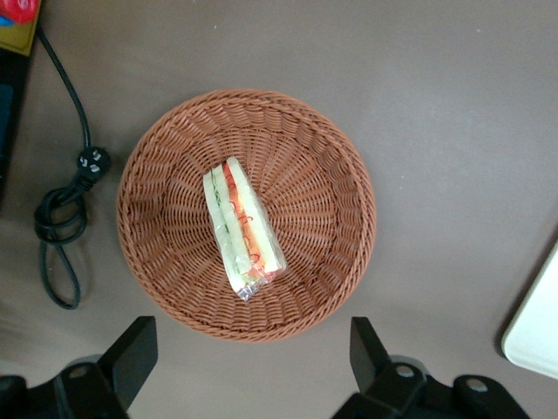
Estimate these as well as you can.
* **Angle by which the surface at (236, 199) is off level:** 44°
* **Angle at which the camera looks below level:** 78°
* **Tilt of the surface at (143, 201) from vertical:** 30°
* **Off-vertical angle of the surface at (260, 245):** 48°
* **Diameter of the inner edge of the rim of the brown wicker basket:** 11 in
